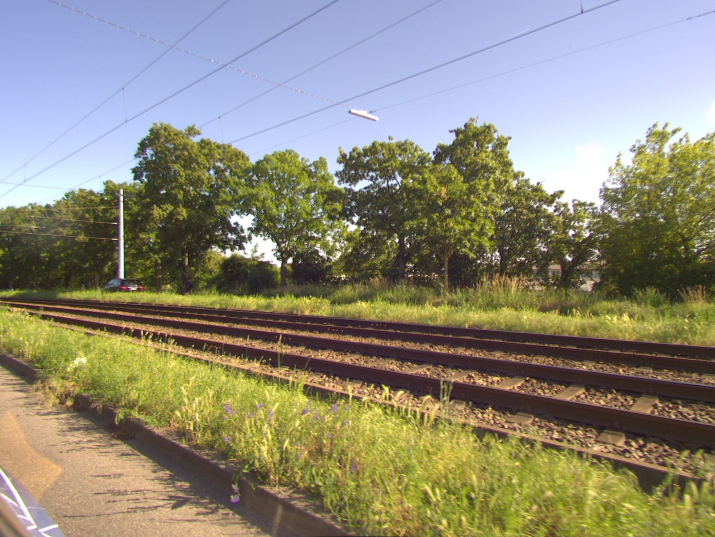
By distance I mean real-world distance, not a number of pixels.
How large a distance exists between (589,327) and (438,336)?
3.29 meters

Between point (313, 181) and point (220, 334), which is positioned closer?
point (220, 334)

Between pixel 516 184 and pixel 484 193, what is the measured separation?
8994 millimetres

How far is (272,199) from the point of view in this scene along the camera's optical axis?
1317 inches

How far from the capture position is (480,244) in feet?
63.2

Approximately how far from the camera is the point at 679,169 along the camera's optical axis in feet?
66.5

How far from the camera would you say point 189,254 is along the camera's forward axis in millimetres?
36629

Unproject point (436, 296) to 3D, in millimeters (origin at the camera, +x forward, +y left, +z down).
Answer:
(20206, -3579, 1255)

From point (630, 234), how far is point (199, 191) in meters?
28.0

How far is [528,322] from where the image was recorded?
9725 millimetres

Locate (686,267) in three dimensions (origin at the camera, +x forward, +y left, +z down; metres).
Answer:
(19.28, -14.40, -0.05)

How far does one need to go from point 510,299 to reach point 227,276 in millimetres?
31290

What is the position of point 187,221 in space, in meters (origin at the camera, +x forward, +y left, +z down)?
(32.88, 12.44, -3.34)

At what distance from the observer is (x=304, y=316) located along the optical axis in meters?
14.2

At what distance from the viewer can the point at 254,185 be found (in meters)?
35.4

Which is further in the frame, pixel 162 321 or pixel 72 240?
pixel 72 240

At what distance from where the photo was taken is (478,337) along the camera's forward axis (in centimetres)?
919

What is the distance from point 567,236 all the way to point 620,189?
4860 millimetres

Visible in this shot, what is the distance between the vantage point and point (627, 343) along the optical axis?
7444mm

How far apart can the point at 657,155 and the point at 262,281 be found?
74.5 ft

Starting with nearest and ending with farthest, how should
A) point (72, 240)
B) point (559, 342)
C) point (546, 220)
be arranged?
point (559, 342)
point (546, 220)
point (72, 240)

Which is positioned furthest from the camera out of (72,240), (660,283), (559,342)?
(72,240)

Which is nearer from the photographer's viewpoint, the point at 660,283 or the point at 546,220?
the point at 660,283
